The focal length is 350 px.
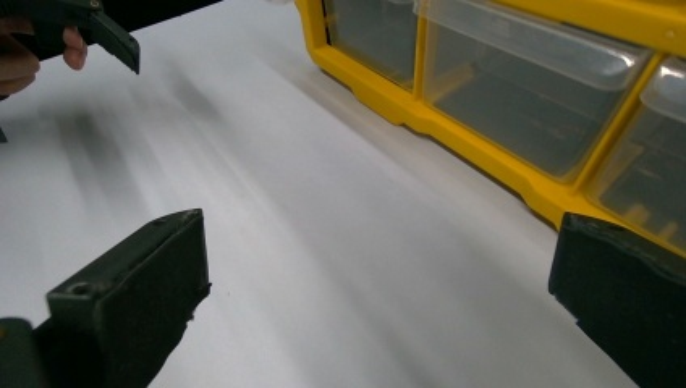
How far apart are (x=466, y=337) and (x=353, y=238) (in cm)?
8.2

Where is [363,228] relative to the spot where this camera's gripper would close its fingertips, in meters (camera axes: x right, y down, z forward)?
(0.004, 0.015, 0.108)

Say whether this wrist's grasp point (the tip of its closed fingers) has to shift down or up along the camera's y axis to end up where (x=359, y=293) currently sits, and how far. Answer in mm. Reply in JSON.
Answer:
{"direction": "down", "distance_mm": 48}

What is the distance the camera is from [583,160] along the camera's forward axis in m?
0.180

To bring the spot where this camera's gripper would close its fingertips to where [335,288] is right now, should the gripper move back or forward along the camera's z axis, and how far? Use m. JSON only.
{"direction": "forward", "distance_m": 0.083}

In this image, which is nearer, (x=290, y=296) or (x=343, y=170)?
(x=290, y=296)

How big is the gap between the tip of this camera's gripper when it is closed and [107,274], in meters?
0.073

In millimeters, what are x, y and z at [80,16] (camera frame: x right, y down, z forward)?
(-181, -122, 241)

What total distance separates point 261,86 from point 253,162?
0.353ft

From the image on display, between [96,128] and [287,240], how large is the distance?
23.5cm

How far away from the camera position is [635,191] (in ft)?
0.550

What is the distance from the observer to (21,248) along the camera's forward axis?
237 millimetres

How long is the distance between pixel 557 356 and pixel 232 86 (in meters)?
0.333

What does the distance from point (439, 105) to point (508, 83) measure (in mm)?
59

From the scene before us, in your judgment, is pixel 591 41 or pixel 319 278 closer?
pixel 591 41

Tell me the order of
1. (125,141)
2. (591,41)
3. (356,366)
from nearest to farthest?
(591,41) < (356,366) < (125,141)

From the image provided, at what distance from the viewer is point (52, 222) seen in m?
0.250

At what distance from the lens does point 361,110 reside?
0.300 m

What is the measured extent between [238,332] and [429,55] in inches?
7.98

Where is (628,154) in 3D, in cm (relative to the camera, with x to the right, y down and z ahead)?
(13.2, -1.8, 16.1)

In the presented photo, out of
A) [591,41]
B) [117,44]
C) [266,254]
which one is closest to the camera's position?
[591,41]

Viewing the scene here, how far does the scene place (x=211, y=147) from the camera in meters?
0.288

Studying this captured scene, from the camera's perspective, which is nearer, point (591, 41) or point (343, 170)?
point (591, 41)

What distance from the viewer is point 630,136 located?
0.157 metres

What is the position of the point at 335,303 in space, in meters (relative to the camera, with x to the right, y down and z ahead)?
(-0.004, 0.059, 0.190)

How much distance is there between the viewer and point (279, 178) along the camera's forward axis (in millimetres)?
257

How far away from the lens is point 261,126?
0.300 metres
